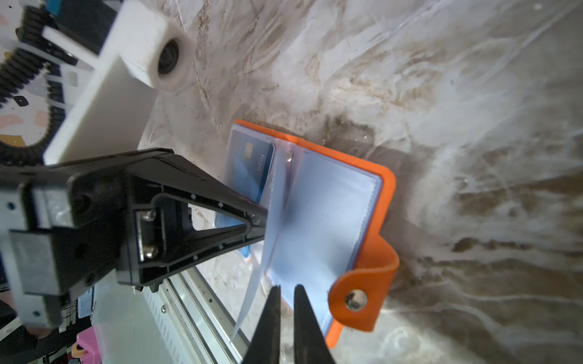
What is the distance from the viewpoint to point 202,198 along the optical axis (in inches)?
4.60

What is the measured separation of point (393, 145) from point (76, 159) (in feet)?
0.533

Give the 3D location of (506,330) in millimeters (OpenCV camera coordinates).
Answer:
(90, 58, 84)

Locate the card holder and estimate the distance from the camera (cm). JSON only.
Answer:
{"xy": [387, 189], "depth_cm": 9.5}

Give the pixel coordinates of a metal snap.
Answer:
(355,299)

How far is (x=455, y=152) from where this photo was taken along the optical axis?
3.67 inches

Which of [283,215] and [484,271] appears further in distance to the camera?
[283,215]

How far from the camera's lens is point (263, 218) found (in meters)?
0.124

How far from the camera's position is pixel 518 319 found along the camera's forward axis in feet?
0.269

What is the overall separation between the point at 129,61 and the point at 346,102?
112 mm

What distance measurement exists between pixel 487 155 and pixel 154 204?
0.518ft

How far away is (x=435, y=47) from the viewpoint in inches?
3.82

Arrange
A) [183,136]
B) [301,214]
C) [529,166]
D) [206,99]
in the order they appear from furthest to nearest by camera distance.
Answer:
[183,136]
[206,99]
[301,214]
[529,166]

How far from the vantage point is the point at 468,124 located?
0.090 metres

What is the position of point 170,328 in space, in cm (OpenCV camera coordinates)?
(-16.2, 18.9, 27.9)

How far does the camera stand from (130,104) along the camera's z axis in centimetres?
11.5

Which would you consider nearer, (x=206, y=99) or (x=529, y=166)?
(x=529, y=166)

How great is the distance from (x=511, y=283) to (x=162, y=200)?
165mm

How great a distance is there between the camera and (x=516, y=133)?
8.2 centimetres
